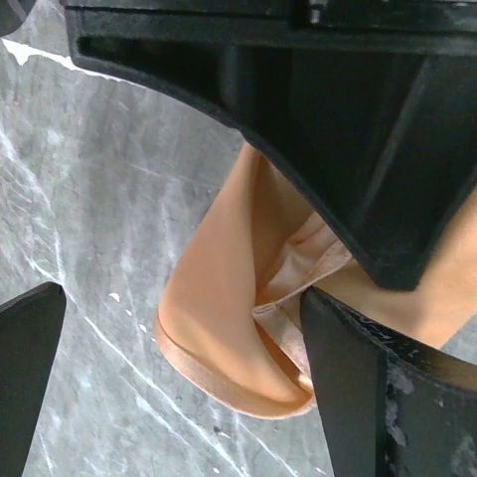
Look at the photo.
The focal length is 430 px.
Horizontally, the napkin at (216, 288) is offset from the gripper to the right.
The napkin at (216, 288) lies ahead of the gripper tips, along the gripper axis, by 0.7 centimeters.
